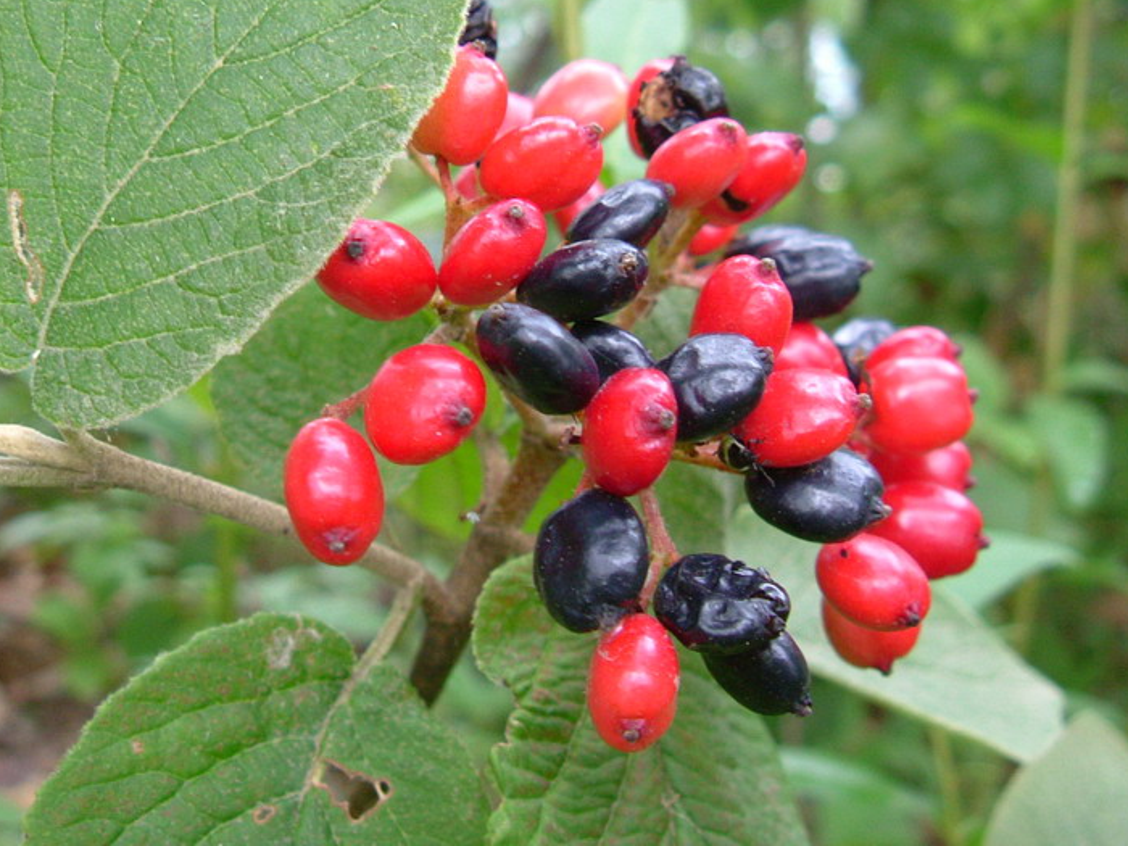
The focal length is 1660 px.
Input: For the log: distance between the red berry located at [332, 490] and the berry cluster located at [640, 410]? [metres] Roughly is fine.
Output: 0.02 metres
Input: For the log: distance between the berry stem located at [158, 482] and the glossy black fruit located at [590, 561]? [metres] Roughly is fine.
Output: 0.03 metres
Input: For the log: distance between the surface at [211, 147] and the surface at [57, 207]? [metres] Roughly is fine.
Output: 0.01 metres
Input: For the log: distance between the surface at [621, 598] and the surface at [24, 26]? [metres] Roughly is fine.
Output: 0.04 metres
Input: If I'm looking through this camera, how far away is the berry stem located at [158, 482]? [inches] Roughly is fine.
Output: 4 inches
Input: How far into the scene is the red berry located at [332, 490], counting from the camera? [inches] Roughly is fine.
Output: 4 inches
